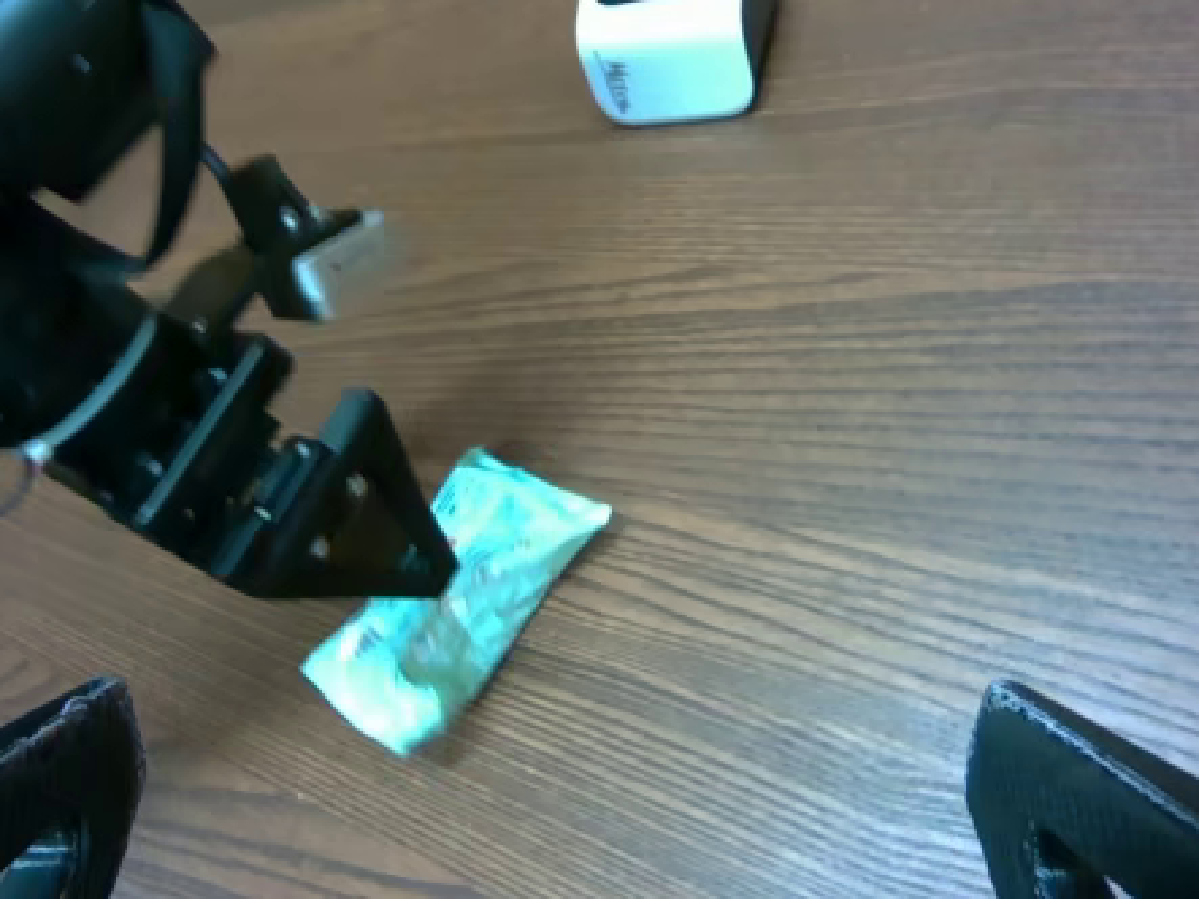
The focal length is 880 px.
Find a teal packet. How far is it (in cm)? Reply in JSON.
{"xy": [404, 664], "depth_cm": 34.2}
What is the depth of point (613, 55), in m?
0.448
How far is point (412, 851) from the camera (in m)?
0.343
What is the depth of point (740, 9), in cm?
41.1
